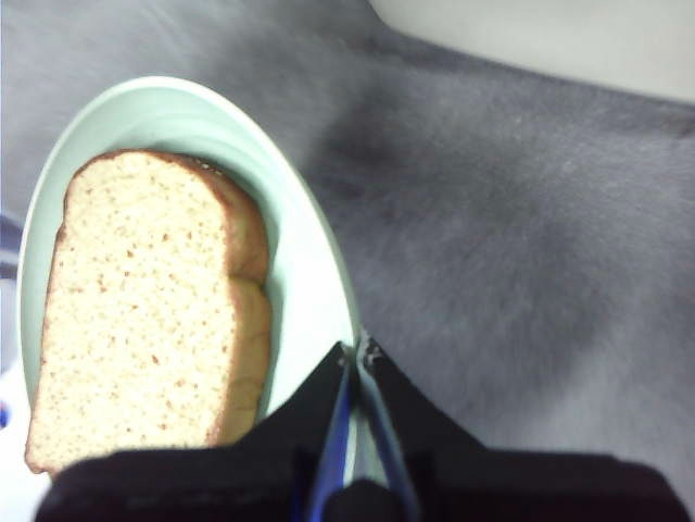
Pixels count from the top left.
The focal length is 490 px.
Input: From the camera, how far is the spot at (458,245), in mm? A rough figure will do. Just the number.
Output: 272
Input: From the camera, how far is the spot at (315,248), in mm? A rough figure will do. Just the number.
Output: 151
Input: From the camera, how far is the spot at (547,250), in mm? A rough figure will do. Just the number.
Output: 255
